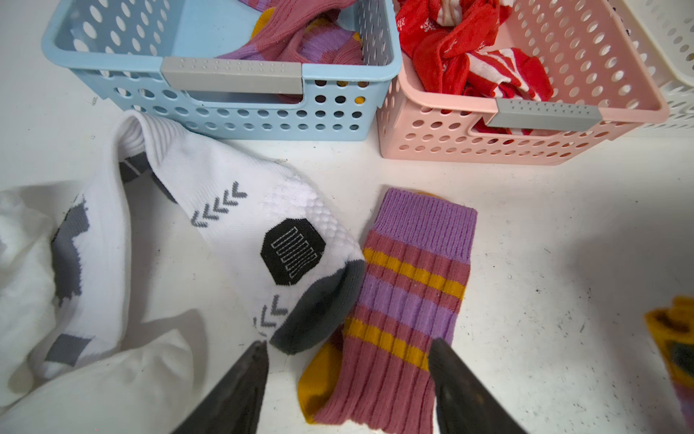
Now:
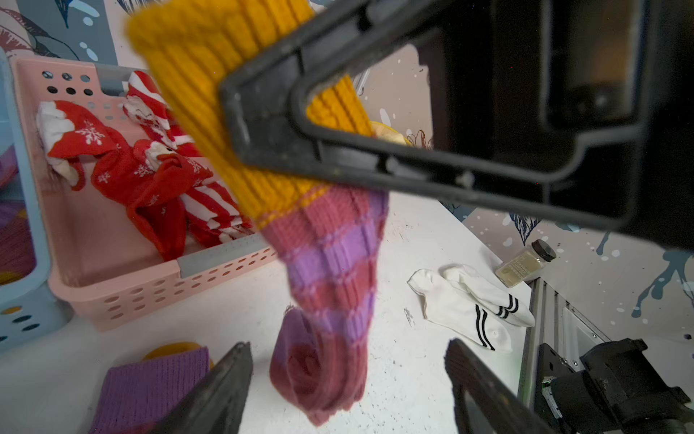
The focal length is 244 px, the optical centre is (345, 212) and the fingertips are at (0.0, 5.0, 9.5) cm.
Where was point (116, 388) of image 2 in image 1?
[395, 205]
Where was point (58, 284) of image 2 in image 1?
[405, 80]
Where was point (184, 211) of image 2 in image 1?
[468, 70]
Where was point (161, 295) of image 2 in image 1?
[440, 144]
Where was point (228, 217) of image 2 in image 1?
[518, 86]
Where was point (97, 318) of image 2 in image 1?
[393, 140]
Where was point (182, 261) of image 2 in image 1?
[501, 102]
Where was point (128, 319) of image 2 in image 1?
[405, 156]
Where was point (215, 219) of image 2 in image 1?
[502, 86]
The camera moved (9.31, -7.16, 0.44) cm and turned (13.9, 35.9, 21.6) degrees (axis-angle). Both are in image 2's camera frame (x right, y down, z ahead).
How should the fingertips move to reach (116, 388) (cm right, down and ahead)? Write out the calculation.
Match in image 1: (395, 205)
Lens distortion: small
Corrected for the turn = (395, 205) rotated by (-13.9, -35.9, -21.6) degrees = (243, 279)
Shift in x = 243 - 116 = 127 px
Pixels from centre = 243 - 345 = -102 px
Depth = (focal length * move right - pixels from centre * move ahead) / shift = (244 * 9.31 - (-102) * 0.44) / 127 = (2271.64 - (-44.88)) / 127 = 2316.52 / 127 = 18.2 cm
Right of the camera: about -17.2 cm
Down from the camera: about 12.4 cm
Offset = (right, down, depth) - fingertips = (-17.2, 12.4, 18.2) - (0.0, 5.0, 9.5) = (-17.2, 7.4, 8.7) cm
Is that point where the fingertips would close? no
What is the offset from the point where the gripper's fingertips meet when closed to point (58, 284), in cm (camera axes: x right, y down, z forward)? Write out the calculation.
Match in image 1: (405, 80)
Lens distortion: small
Corrected for the turn = (405, 80) rotated by (-13.9, -35.9, -21.6) degrees = (207, 157)
Shift in x = 207 - 58 = 149 px
Pixels from centre = 207 - 345 = -138 px
Depth = (focal length * move right - pixels from centre * move ahead) / shift = (244 * 9.31 - (-138) * 0.44) / 149 = (2271.64 - (-60.72)) / 149 = 2332.36 / 149 = 15.7 cm
Right of the camera: about -18.5 cm
Down from the camera: about 4.3 cm
Offset = (right, down, depth) - fingertips = (-18.5, 4.3, 15.7) - (0.0, 5.0, 9.5) = (-18.5, -0.7, 6.2) cm
Is that point where the fingertips would close? no
